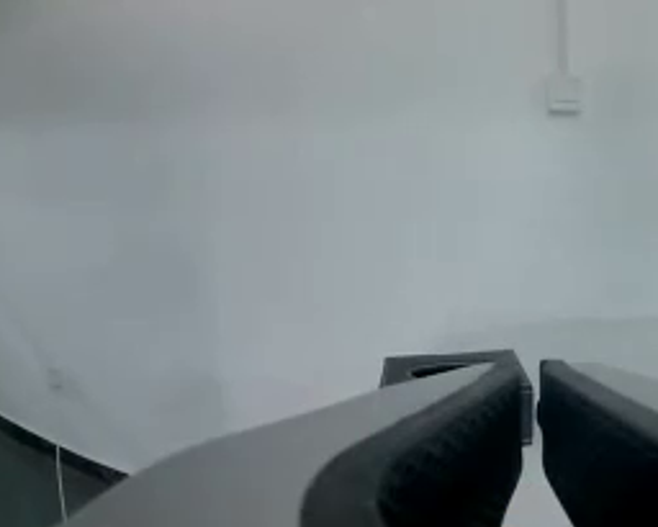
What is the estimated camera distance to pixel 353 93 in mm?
920

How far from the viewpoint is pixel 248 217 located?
1079mm

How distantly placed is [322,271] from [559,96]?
72.9cm

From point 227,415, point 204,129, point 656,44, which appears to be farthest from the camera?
point 227,415

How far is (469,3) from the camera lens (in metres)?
0.776

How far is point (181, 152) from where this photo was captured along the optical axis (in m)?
1.124

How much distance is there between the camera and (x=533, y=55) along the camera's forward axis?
744 millimetres

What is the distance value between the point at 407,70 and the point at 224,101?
49.8 cm

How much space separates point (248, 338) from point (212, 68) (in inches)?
28.44

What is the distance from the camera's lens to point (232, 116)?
104.8 cm

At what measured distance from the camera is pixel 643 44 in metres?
0.629

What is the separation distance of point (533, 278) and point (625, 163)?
37.6 cm

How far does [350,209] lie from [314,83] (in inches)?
12.93

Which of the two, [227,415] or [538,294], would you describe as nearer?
[538,294]

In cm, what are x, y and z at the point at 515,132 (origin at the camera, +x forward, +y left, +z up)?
(79.8, -41.7, 30.4)

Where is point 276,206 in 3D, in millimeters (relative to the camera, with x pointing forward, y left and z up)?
(1045, 135, 139)

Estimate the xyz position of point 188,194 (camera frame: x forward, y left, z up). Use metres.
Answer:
(1.135, 0.388, 0.176)

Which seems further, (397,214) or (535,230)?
(397,214)

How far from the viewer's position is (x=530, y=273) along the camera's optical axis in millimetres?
852

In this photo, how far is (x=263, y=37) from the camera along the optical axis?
3.218ft

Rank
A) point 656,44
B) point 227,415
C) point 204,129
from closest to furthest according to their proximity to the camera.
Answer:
point 656,44
point 204,129
point 227,415

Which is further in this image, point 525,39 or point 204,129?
point 204,129

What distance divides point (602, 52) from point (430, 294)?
2.474ft
